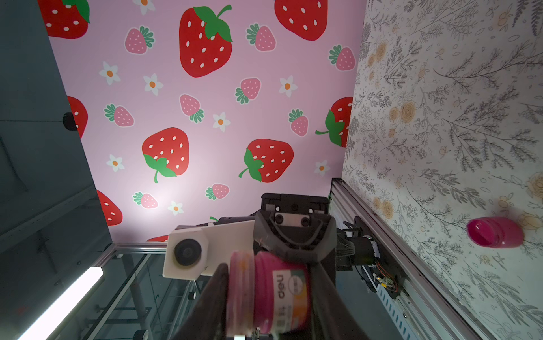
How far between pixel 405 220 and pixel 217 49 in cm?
65.7

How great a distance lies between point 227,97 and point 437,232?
0.622 meters

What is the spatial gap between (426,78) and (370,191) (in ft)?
0.868

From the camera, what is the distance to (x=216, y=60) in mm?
606

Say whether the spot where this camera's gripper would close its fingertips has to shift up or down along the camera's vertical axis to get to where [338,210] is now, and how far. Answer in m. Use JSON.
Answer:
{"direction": "down", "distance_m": 0.097}

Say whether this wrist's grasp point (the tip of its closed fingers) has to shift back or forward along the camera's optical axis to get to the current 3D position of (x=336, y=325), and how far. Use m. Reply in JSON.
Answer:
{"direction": "back", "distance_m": 0.035}

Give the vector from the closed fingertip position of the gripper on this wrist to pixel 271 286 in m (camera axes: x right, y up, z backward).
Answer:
(0.001, 0.004, 0.015)

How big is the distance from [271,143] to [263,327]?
64.0cm

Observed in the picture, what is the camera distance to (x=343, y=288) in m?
0.648

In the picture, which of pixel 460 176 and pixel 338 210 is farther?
pixel 338 210

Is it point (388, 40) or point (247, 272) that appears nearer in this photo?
point (247, 272)

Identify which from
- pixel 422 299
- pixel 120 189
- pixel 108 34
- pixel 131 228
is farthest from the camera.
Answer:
pixel 131 228

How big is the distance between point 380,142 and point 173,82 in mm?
639

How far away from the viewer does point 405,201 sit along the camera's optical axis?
15.06 inches

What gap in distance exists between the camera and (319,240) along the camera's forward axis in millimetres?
116

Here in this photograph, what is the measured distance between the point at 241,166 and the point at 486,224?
62.4cm

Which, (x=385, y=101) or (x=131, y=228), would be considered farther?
(x=131, y=228)

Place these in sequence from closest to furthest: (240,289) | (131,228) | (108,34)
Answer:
(240,289), (108,34), (131,228)

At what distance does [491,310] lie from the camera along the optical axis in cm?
24.0

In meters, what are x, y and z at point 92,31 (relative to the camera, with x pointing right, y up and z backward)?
(-0.529, 0.377, -0.569)

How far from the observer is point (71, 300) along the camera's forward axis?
591 mm

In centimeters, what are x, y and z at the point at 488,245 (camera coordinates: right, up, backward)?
(25.5, -8.5, -21.9)

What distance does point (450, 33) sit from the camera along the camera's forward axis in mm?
293

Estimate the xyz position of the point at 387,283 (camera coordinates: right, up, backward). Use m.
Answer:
(0.249, -0.226, -0.397)

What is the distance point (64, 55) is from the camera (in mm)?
585

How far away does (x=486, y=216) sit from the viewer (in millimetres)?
246

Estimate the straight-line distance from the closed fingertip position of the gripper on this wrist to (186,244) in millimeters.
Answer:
82
